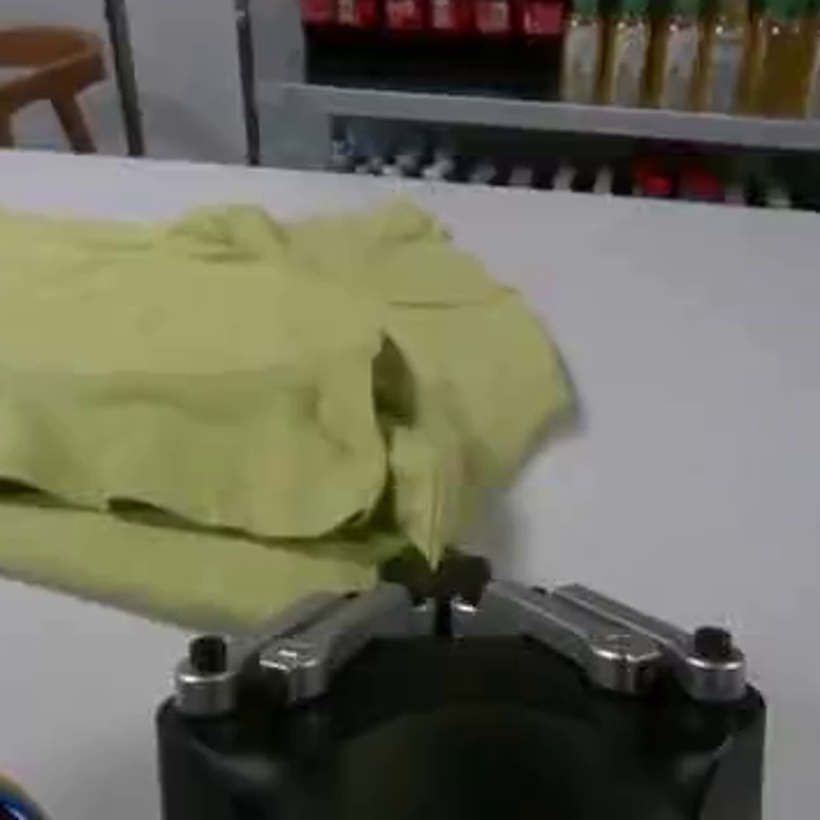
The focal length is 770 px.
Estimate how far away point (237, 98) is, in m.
1.925
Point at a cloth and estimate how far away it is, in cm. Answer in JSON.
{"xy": [163, 418], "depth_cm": 29.2}
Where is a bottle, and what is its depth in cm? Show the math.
Pixel: (781, 52)
Edge pixels: (755, 38), (812, 44)
Apparent size = √((812 - 755)² + (44 - 38)²) = 57 px
Physical size ≈ 8.3 cm
Distance = focal length · physical size / apparent size = 770 · 8.3 / 57 = 112.1 cm
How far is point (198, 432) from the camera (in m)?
0.287
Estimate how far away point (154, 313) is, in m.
0.394
